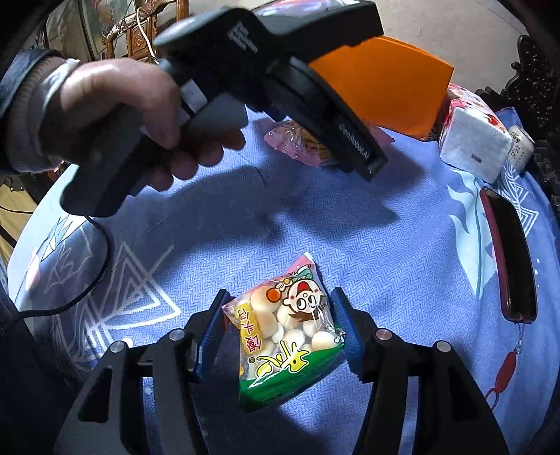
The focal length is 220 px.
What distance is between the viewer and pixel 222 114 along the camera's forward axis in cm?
10.3

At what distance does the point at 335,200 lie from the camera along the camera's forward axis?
164 mm

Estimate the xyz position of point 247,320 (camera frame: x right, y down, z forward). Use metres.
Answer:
(-0.016, 0.040, 0.098)

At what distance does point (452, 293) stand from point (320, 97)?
6.02 inches

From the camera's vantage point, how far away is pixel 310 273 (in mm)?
113

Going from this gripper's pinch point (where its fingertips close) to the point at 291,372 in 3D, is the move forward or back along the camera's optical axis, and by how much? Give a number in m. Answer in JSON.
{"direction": "back", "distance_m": 0.047}

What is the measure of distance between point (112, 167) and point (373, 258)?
166 millimetres

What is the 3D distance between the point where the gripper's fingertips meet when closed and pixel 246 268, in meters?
0.030

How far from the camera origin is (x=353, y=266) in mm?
134

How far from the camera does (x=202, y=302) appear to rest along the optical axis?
0.411ft

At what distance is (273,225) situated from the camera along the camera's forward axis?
0.154 m

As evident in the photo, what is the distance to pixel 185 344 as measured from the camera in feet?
0.236

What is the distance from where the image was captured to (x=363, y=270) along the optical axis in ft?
0.435

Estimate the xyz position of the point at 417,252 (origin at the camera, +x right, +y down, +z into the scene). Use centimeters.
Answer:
(10.0, 1.0, 13.5)

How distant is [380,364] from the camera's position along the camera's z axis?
62 mm

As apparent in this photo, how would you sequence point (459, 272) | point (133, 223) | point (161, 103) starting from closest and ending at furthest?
1. point (161, 103)
2. point (459, 272)
3. point (133, 223)

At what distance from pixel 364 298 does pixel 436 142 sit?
0.244 meters

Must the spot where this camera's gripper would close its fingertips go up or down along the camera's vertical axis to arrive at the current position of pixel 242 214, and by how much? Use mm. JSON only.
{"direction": "up", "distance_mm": 54}

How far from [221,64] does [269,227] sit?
0.110 m

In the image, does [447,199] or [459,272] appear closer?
[459,272]

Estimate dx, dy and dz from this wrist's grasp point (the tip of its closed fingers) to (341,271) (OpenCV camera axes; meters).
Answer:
(0.037, -0.015, 0.004)

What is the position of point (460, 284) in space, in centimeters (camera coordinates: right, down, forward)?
(13.6, 3.5, 11.9)

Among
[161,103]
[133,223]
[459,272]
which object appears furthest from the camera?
[133,223]

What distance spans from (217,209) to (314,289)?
0.329 ft

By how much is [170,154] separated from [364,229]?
13.7 centimetres

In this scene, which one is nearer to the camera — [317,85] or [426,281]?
[317,85]

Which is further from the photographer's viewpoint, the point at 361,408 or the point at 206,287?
the point at 206,287
